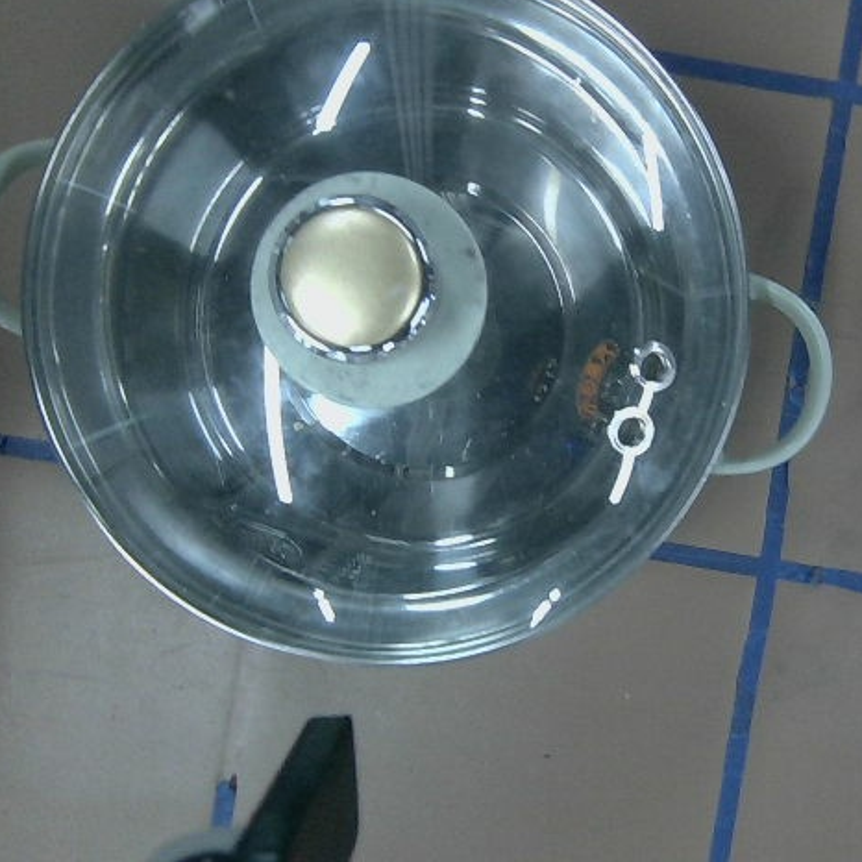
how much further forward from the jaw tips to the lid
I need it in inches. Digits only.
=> 3.0
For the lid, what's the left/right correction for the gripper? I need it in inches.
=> 2.2 to the left
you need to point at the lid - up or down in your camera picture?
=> up
